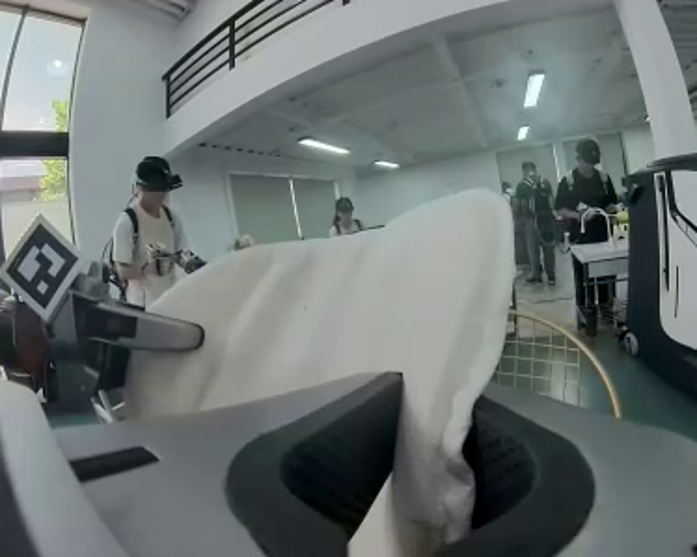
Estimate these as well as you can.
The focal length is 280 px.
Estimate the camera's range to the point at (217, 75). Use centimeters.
Approx. 290.3 centimeters.
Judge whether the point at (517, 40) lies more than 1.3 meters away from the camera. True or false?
True.
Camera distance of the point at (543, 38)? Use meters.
Approx. 1.710 meters.
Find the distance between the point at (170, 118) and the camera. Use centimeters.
Approx. 327.8 centimeters.
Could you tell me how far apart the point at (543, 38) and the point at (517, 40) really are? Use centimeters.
Approx. 28.2 centimeters.
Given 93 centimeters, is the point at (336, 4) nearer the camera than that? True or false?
False.
